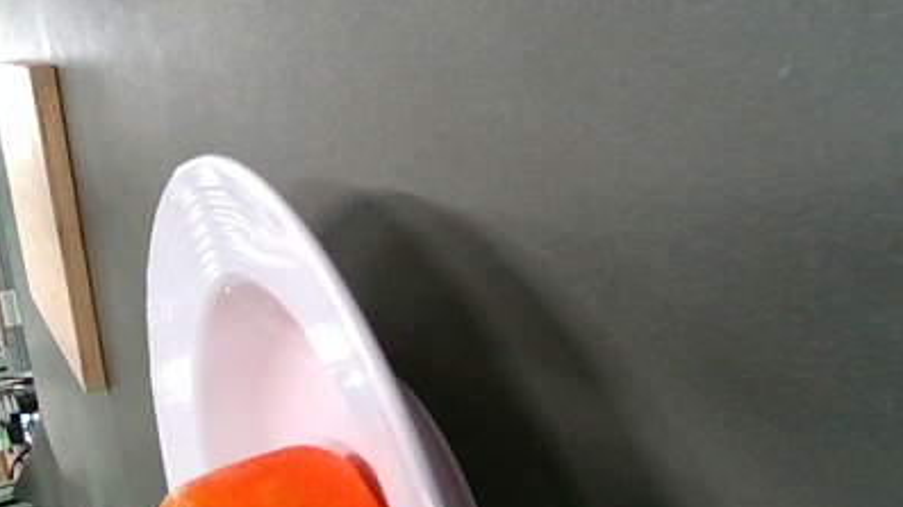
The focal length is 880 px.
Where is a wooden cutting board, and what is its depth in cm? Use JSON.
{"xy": [28, 89], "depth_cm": 58.4}
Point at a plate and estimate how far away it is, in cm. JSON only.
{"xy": [269, 362], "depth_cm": 25.6}
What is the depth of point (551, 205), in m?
0.153
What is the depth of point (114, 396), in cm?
59.6
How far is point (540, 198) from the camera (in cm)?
15.5
